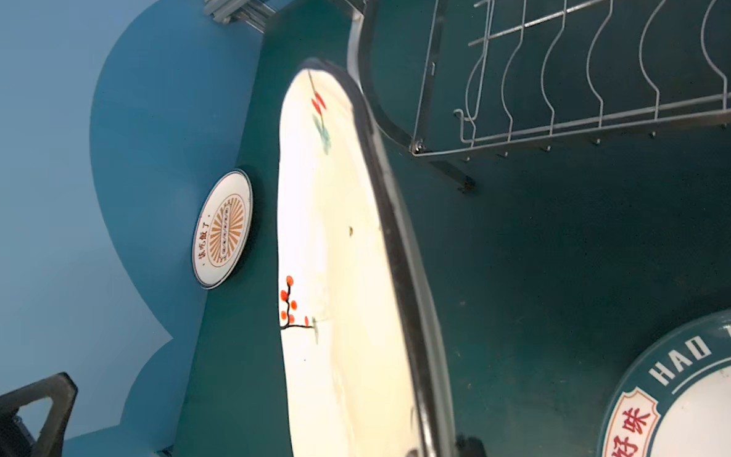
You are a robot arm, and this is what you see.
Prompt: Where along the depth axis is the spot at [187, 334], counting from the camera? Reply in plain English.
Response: From the lens, the spot at [187, 334] is about 73.3 cm away.

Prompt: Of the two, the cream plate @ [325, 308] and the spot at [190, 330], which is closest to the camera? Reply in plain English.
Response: When the cream plate @ [325, 308] and the spot at [190, 330] are compared by distance to the camera, the closer is the cream plate @ [325, 308].

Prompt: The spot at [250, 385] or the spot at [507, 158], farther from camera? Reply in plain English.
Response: When the spot at [250, 385] and the spot at [507, 158] are compared by camera distance, the farther is the spot at [250, 385].

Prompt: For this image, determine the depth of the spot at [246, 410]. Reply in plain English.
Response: The photo places the spot at [246, 410] at a depth of 56.5 cm.

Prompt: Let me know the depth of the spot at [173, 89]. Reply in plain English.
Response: The distance between the camera and the spot at [173, 89] comes out to 73.3 cm.

